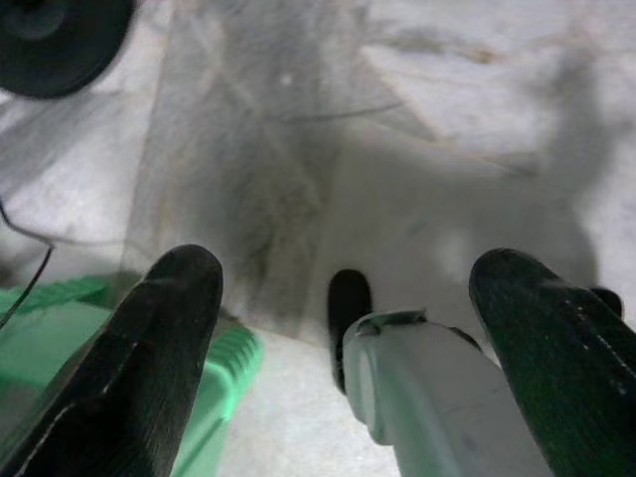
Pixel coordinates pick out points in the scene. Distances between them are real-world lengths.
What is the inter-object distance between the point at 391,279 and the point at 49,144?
61.8cm

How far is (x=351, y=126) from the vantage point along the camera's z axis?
65.5cm

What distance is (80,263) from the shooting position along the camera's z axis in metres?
0.68

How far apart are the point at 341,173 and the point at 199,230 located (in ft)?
0.82

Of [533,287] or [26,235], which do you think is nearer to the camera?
[533,287]

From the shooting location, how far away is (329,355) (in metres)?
0.65

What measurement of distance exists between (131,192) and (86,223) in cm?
9.4

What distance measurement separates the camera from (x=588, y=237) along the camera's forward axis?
2.113 feet

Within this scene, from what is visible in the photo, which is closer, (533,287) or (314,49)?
(533,287)

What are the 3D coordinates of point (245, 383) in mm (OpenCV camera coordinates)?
(-103, 194, 547)

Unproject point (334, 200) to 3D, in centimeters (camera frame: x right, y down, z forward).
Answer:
(2.0, -6.2, 65.3)

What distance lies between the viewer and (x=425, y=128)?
651 millimetres

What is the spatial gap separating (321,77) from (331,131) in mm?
91

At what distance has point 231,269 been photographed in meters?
0.66

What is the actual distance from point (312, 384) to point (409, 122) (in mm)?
449

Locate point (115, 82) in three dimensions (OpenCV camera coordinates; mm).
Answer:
(-346, -262, 675)

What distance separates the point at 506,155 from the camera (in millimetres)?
648

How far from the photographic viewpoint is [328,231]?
2.141ft

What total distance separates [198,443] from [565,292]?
0.45 m

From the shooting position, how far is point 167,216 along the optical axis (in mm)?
672

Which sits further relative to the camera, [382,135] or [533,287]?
[382,135]
